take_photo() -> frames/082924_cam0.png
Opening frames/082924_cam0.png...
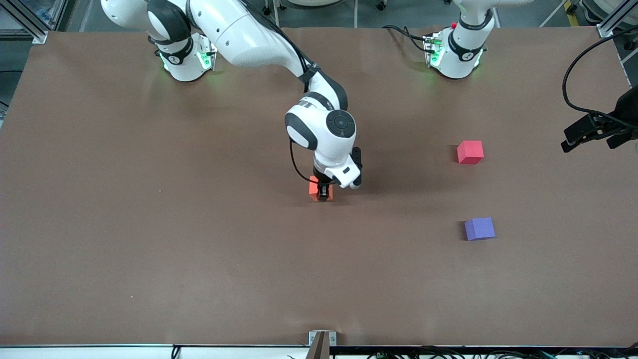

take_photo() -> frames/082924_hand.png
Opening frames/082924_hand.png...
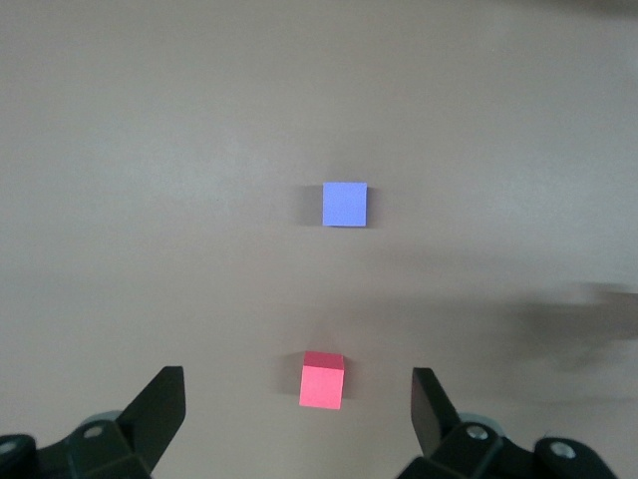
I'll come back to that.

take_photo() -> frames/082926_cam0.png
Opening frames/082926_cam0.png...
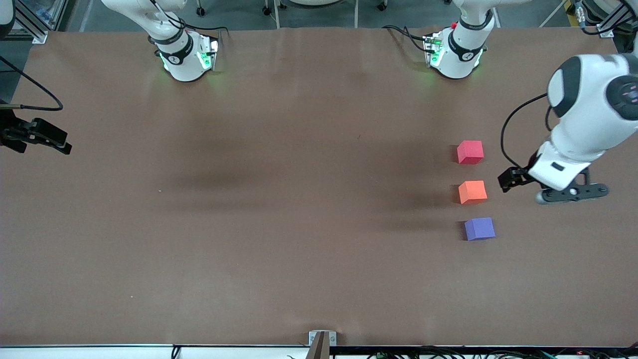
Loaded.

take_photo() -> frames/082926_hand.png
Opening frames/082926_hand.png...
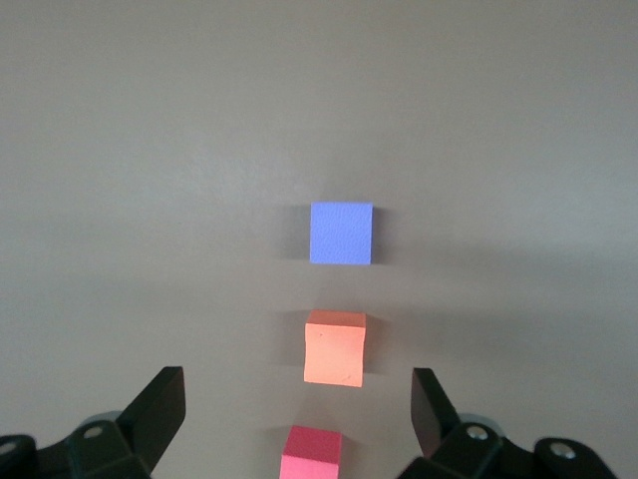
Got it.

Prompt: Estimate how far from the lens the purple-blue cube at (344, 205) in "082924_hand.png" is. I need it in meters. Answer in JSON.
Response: {"estimate_m": 0.539}

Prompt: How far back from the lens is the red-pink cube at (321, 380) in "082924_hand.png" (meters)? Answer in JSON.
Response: {"estimate_m": 0.560}

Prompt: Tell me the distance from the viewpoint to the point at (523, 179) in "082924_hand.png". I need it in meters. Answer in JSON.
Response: {"estimate_m": 0.593}

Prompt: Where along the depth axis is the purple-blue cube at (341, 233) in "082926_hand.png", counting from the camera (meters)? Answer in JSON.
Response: {"estimate_m": 0.379}

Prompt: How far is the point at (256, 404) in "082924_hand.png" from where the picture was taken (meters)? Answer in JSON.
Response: {"estimate_m": 0.627}

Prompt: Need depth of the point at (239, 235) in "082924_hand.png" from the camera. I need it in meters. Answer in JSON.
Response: {"estimate_m": 0.603}

